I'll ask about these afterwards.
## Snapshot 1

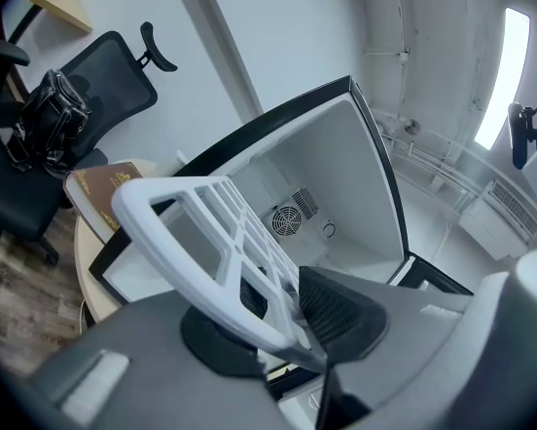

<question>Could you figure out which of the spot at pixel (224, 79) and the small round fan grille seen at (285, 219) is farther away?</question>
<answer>Of the spot at pixel (224, 79) and the small round fan grille seen at (285, 219), the more distant from the viewpoint is the spot at pixel (224, 79).</answer>
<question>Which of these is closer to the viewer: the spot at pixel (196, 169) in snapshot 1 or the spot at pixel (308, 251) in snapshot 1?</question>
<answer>Checking the spot at pixel (196, 169) in snapshot 1 against the spot at pixel (308, 251) in snapshot 1, the one with less depth is the spot at pixel (196, 169) in snapshot 1.</answer>
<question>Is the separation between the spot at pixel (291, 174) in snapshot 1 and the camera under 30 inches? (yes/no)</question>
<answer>yes</answer>
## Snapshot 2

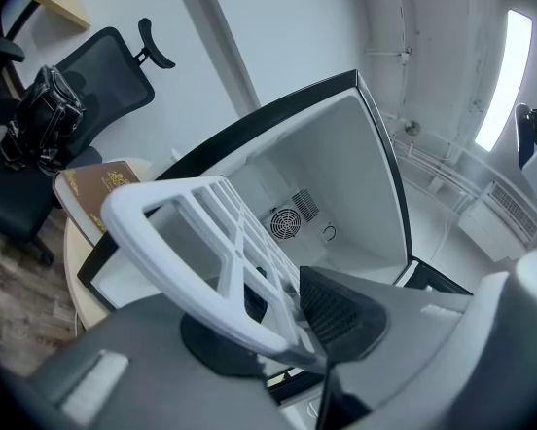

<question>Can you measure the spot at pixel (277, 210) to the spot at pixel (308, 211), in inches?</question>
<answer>A string stretched from the spot at pixel (277, 210) to the spot at pixel (308, 211) would measure 3.3 inches.</answer>
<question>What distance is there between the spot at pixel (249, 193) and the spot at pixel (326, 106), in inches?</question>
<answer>The straight-line distance between the spot at pixel (249, 193) and the spot at pixel (326, 106) is 9.3 inches.</answer>
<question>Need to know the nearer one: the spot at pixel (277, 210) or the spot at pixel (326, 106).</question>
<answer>Of the spot at pixel (326, 106) and the spot at pixel (277, 210), the one nearer the lens is the spot at pixel (326, 106).</answer>
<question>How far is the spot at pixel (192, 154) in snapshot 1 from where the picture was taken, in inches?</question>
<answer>The camera sees the spot at pixel (192, 154) in snapshot 1 at a depth of 38.0 inches.</answer>
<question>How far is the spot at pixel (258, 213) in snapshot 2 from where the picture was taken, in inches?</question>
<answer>Looking through the camera, the spot at pixel (258, 213) in snapshot 2 is about 13.6 inches away.</answer>
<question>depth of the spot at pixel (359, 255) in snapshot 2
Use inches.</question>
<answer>From where the picture was taken, the spot at pixel (359, 255) in snapshot 2 is about 13.5 inches away.</answer>
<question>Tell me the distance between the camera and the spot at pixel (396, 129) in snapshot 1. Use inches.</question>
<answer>Measured from the camera, the spot at pixel (396, 129) in snapshot 1 is 51.5 inches away.</answer>
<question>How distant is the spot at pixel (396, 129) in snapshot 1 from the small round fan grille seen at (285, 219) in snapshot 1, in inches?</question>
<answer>The distance of the small round fan grille seen at (285, 219) in snapshot 1 from the spot at pixel (396, 129) in snapshot 1 is about 85.4 inches.</answer>
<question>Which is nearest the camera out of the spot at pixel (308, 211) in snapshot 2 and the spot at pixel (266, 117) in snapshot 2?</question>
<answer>From the camera's viewpoint, the closer of the spot at pixel (308, 211) in snapshot 2 and the spot at pixel (266, 117) in snapshot 2 is the spot at pixel (266, 117) in snapshot 2.</answer>
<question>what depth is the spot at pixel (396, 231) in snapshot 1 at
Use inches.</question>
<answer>The photo places the spot at pixel (396, 231) in snapshot 1 at a depth of 8.9 inches.</answer>
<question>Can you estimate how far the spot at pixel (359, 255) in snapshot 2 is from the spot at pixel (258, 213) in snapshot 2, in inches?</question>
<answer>A string stretched from the spot at pixel (258, 213) in snapshot 2 to the spot at pixel (359, 255) in snapshot 2 would measure 11.3 inches.</answer>
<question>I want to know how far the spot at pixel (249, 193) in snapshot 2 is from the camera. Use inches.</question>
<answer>The spot at pixel (249, 193) in snapshot 2 is at a depth of 12.8 inches.</answer>
